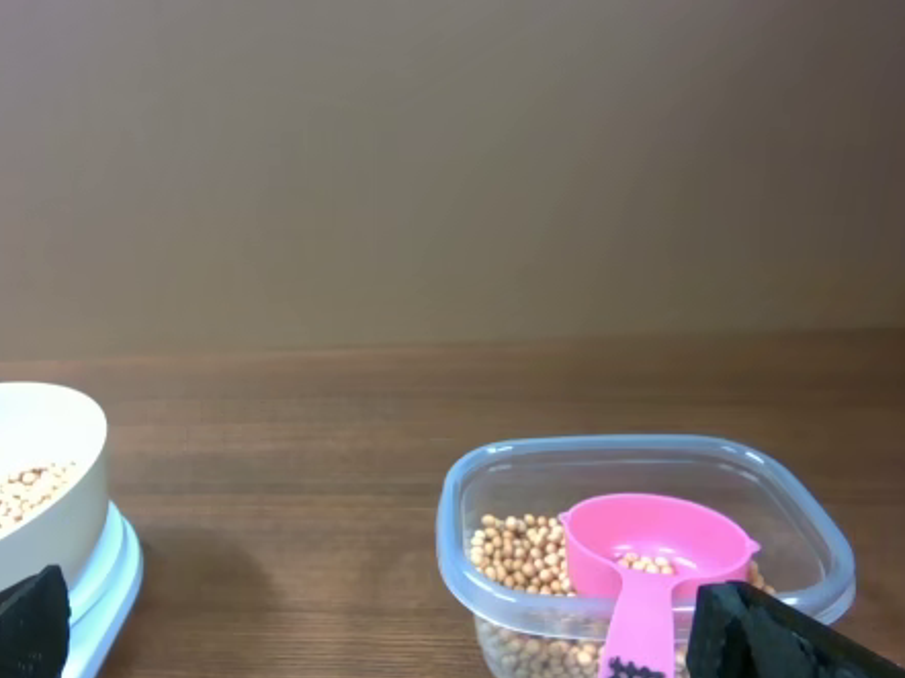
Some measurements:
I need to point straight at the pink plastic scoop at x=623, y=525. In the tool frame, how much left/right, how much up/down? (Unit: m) 0.107 m right / 0.124 m down
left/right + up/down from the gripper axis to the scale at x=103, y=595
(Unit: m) 0.142 m left / 0.164 m down
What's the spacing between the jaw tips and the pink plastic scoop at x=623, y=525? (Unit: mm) 243 mm
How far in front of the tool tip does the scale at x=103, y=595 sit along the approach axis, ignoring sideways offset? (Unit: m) 0.175 m
